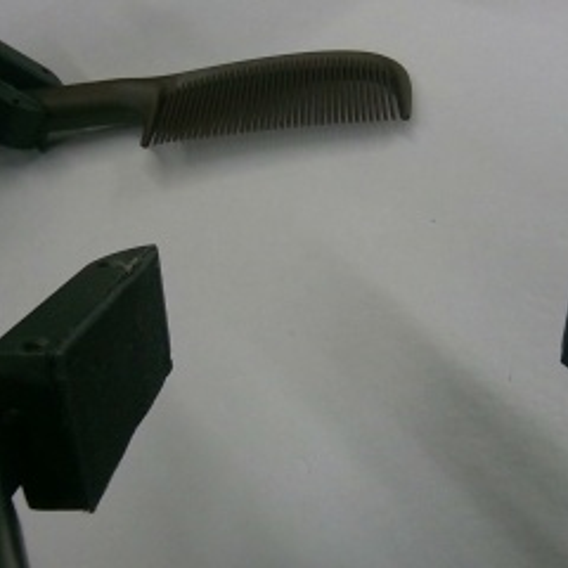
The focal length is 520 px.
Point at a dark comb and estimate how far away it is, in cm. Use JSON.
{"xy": [323, 88], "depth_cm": 21.4}
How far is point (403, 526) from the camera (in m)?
0.128
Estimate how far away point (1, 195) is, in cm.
23.0
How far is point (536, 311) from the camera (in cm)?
15.0
